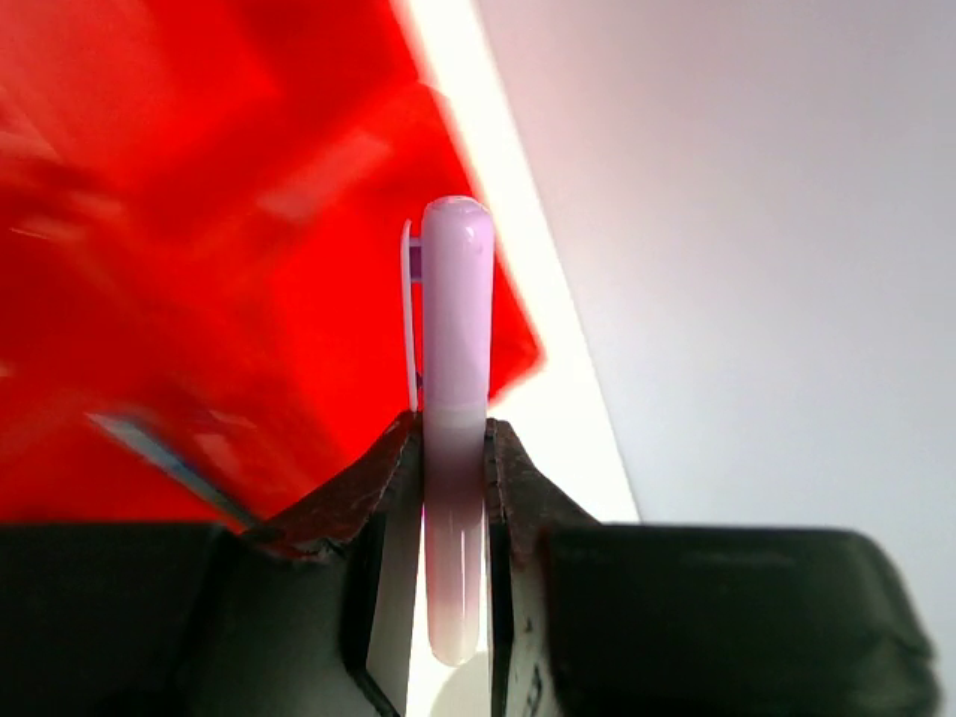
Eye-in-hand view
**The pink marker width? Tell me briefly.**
The real width of the pink marker is roughly 1.3 centimetres.

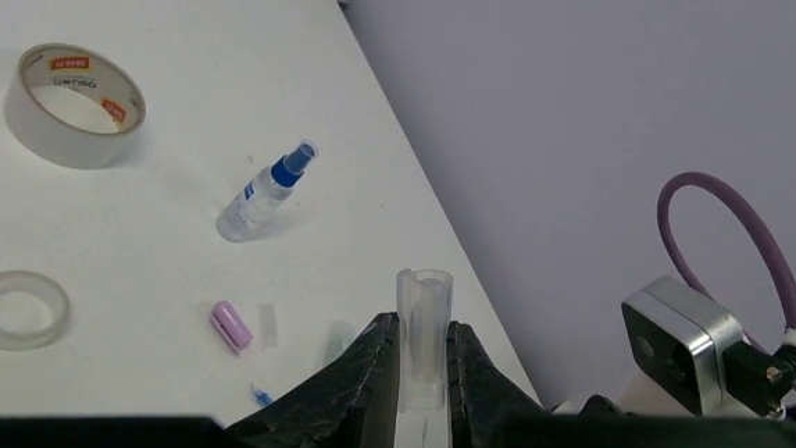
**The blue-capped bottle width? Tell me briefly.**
The real width of the blue-capped bottle is roughly 2.9 centimetres.

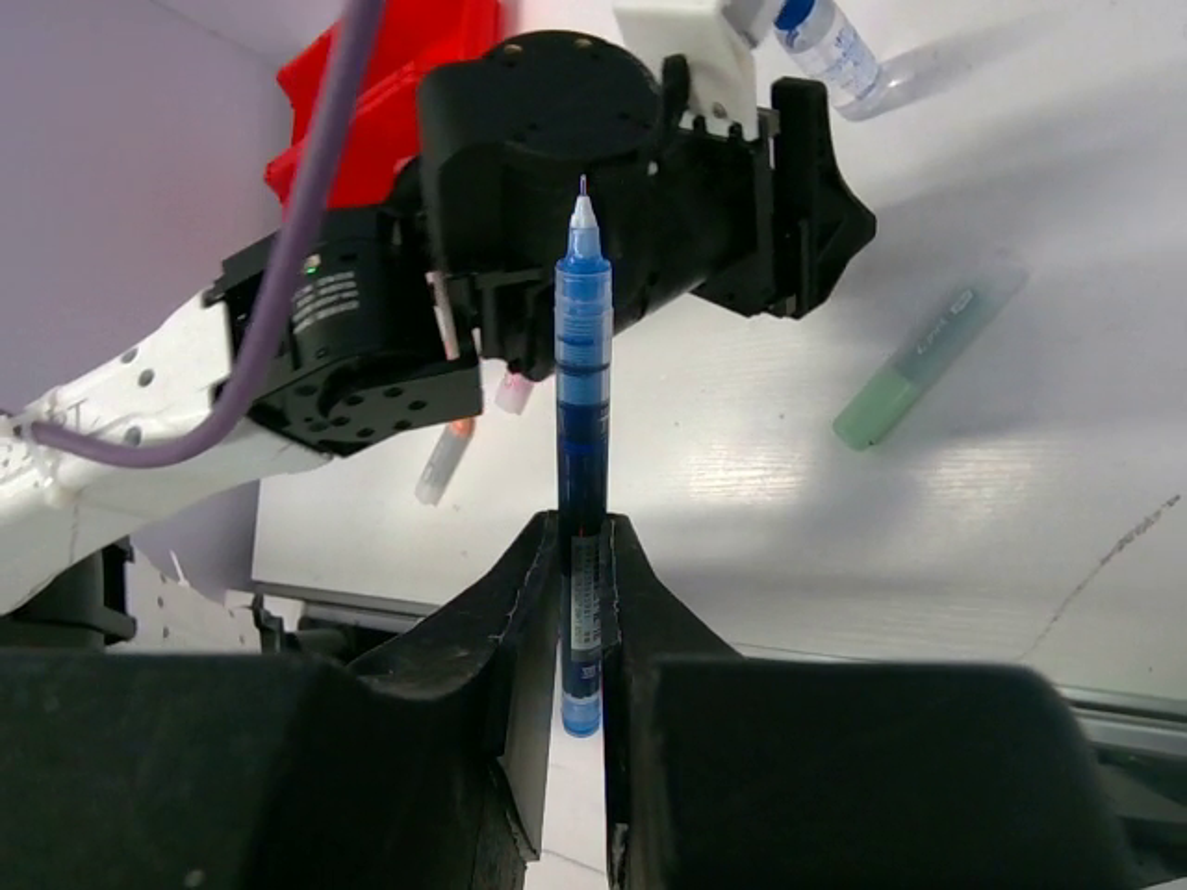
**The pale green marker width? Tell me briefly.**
The real width of the pale green marker is roughly 2.4 centimetres.

